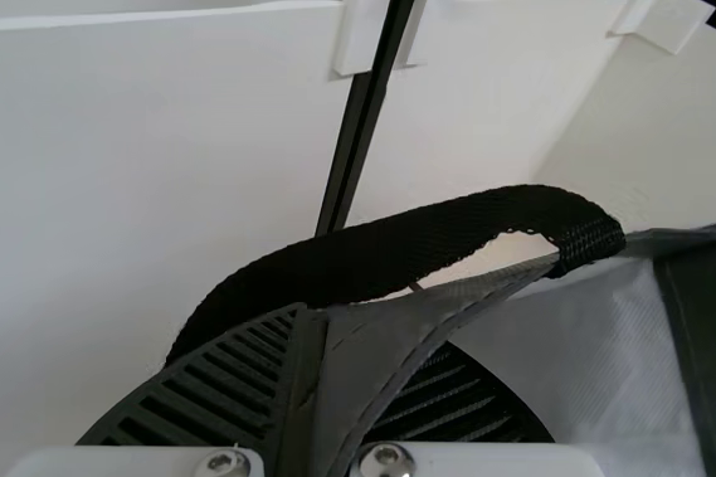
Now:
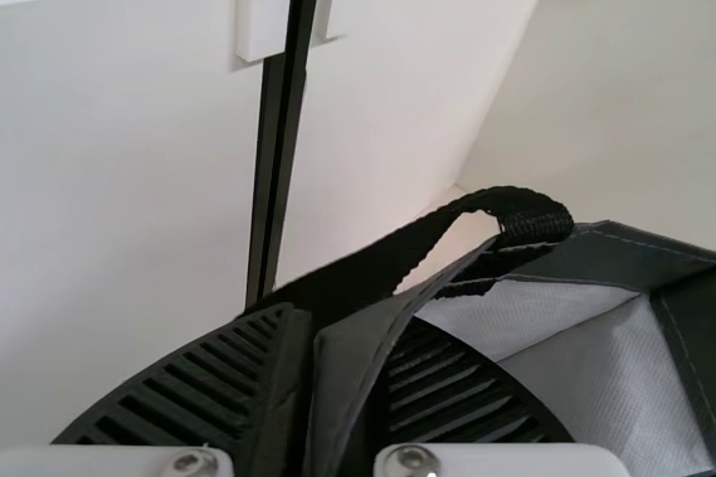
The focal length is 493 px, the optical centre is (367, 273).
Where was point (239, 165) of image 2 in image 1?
[320, 158]
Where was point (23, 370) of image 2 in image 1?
[129, 291]
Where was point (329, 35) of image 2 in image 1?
[409, 62]
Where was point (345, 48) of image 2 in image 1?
[424, 74]
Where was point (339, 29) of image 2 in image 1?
[419, 58]
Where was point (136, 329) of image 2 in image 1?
[215, 280]
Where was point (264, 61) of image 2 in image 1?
[354, 76]
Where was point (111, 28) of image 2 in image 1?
[247, 38]
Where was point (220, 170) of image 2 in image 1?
[304, 160]
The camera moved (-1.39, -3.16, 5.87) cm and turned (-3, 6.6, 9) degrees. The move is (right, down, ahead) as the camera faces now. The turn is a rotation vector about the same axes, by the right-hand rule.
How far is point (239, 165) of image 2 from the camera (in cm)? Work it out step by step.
Same point in image 1: (320, 158)
Lens distortion: small
Without the rotation = (320, 158) rotated by (3, -6.6, -9) degrees = (241, 142)
Shift in y = 142 − 165 = -23 px
Pixels from centre = 142 − 273 = -131 px
Depth = (focal length × move down − pixels from centre × move ahead) / shift = (493 × (-3.16) − (-131) × 5.87) / (-23) = (-1557.88 − (-768.97)) / (-23) = -788.91 / (-23) = 34.3 cm
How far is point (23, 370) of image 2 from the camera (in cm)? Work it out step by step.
Same point in image 1: (129, 291)
Lens distortion: small
Without the rotation = (129, 291) rotated by (3, -6.6, -9) degrees = (60, 310)
Shift in y = 310 − 370 = -60 px
Pixels from centre = 310 − 273 = 37 px
Depth = (focal length × move down − pixels from centre × move ahead) / shift = (493 × (-3.16) − 37 × 5.87) / (-60) = (-1557.88 − 217.19) / (-60) = -1775.07 / (-60) = 29.6 cm
